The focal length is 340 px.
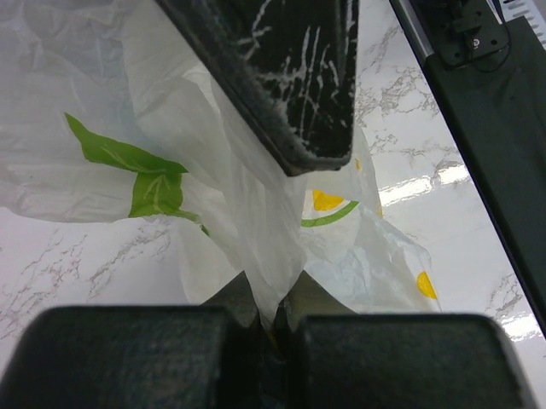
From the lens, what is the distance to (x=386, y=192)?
14.17 inches

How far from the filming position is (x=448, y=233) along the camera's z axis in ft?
1.12

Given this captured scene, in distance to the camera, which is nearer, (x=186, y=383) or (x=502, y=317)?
(x=186, y=383)

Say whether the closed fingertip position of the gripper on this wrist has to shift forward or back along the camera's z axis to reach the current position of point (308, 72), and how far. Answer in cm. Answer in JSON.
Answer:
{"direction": "back", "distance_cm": 10.2}

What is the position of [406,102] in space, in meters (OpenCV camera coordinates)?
(0.146, -0.117, 0.377)

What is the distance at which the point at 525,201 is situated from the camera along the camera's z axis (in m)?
0.33

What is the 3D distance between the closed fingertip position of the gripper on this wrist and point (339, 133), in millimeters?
101

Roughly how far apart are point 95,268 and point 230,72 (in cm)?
42.4

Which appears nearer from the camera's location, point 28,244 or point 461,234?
point 461,234

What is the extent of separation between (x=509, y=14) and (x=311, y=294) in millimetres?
451

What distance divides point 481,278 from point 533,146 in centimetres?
14.8

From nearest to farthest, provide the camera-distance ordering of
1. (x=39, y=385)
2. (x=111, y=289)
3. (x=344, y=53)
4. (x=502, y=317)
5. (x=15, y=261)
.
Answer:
1. (x=39, y=385)
2. (x=344, y=53)
3. (x=502, y=317)
4. (x=111, y=289)
5. (x=15, y=261)

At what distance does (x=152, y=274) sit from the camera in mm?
385

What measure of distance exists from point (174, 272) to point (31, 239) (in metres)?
0.20

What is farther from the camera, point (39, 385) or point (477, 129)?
point (477, 129)

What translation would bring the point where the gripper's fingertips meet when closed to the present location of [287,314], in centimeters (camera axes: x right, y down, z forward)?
(0.4, 0.6, -7.5)

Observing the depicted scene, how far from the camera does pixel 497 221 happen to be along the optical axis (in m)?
0.34

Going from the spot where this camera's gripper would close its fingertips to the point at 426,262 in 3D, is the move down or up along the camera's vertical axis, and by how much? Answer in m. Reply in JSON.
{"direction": "down", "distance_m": 0.038}

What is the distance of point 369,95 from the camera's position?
0.39 meters

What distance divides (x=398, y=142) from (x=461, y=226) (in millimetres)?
110

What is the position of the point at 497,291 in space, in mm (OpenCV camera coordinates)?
(214, 84, 321)

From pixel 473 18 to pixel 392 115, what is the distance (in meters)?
0.14

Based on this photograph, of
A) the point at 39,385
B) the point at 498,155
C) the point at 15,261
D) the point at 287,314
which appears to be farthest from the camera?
the point at 15,261

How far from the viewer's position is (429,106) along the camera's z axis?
1.220 feet

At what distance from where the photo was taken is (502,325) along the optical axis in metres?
0.32

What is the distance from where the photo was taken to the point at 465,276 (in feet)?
1.08

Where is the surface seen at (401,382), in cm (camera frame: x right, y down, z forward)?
(1.1, 1.6, 3.0)
